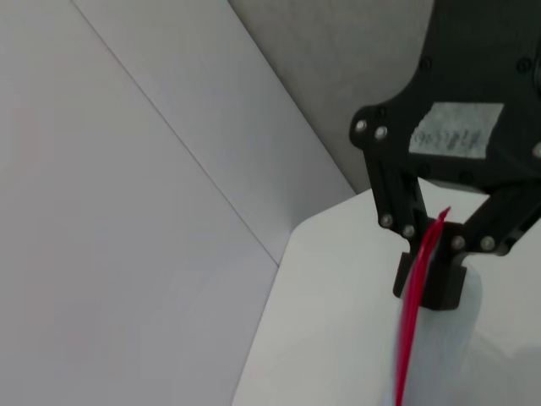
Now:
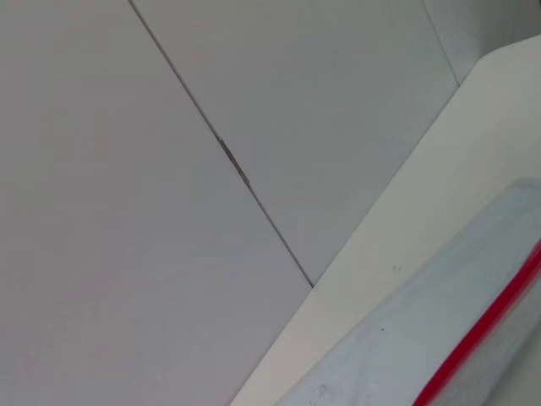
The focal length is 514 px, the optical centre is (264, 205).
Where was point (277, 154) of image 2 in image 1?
out of view
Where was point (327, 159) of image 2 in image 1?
out of view
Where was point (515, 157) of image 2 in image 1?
[343, 370]
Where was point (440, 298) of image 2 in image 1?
out of view
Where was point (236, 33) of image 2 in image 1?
out of view
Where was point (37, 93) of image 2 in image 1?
out of view
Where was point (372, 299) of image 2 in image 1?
out of view
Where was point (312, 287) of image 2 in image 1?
out of view
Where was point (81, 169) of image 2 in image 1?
out of view
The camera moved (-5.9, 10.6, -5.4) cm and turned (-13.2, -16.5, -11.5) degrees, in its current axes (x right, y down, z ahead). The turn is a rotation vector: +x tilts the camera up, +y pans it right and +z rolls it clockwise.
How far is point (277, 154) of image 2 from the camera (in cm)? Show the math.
Same point in image 1: out of view, so can't triangulate
Depth by eye ≈ 45.5 cm
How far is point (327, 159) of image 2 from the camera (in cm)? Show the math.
Same point in image 1: out of view, so can't triangulate
Depth by eye ≈ 49.8 cm
